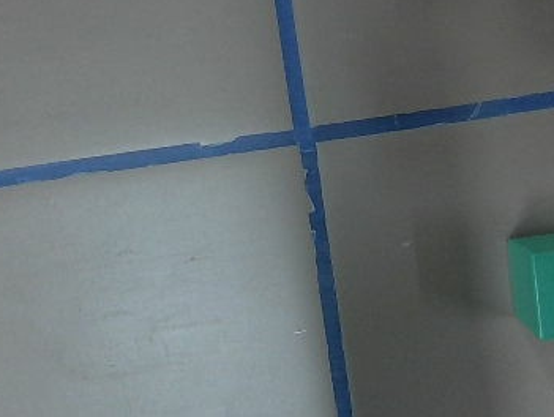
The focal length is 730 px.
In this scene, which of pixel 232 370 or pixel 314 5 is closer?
pixel 314 5

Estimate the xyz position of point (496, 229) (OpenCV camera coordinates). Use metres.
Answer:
(0.133, 0.013, 0.440)

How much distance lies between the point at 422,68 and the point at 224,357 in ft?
0.698

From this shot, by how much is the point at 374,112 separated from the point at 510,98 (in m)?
0.082

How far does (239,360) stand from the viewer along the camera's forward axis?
1.496ft

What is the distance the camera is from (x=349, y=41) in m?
0.429

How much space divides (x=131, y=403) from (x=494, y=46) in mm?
310

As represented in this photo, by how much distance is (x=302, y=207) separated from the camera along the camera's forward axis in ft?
1.451

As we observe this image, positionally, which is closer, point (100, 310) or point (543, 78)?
point (543, 78)

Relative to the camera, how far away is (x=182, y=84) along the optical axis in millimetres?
435

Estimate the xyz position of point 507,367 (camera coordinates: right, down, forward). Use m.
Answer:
(0.143, 0.098, 0.451)

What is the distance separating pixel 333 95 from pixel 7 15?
0.197 meters

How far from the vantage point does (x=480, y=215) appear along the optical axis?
439 mm

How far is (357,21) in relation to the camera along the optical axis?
0.427 meters

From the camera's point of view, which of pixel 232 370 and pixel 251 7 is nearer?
pixel 251 7

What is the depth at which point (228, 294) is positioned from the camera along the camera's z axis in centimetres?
45.1

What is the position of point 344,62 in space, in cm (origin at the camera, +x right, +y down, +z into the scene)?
(4.0, -8.7, 43.0)

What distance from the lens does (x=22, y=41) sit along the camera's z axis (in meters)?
0.435

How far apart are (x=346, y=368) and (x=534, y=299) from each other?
12.3 cm

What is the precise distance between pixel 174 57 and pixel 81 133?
0.236 feet

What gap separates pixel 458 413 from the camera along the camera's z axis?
1.495 ft
